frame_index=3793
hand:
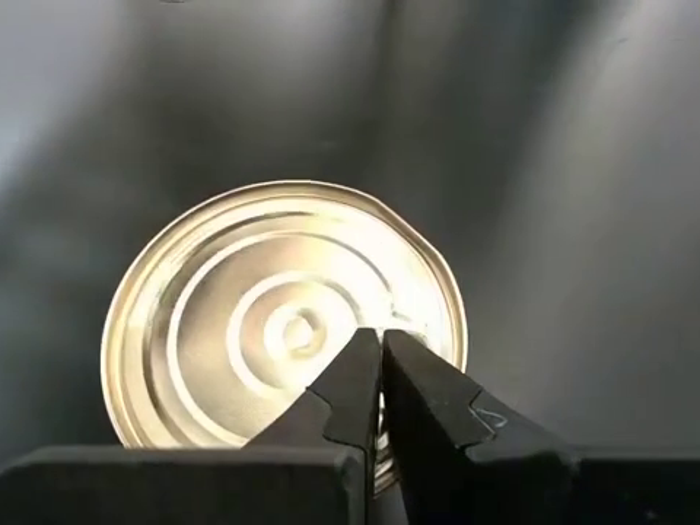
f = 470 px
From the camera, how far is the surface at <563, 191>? roughly 0.178 m
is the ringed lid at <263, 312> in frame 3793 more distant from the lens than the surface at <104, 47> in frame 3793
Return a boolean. false
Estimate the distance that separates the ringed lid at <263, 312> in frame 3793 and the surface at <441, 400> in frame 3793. roughly 0.066 m
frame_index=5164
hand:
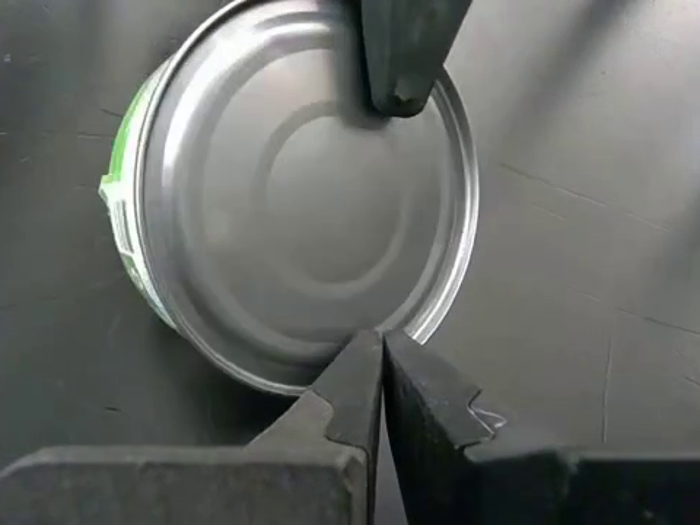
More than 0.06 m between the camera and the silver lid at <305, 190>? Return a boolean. true
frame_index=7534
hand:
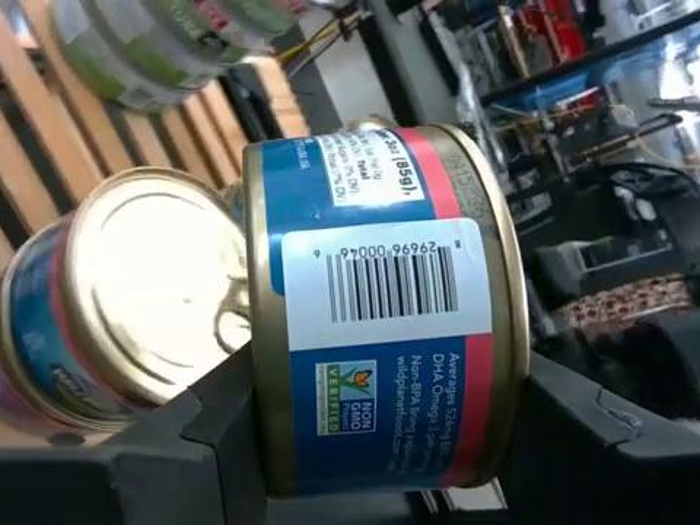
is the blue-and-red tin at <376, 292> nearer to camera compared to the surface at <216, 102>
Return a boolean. true
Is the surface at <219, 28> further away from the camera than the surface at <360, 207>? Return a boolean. true
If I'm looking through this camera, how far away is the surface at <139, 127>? roughly 0.272 m
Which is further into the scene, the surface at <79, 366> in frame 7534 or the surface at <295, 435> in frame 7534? the surface at <79, 366> in frame 7534
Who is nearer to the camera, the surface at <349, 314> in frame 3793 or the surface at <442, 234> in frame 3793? the surface at <349, 314> in frame 3793
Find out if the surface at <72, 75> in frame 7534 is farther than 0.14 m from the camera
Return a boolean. true
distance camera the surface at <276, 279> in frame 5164 roughly 0.109 m
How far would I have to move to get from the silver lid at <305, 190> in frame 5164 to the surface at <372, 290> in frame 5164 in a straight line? roughly 0.030 m
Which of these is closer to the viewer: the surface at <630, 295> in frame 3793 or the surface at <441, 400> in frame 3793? the surface at <441, 400> in frame 3793
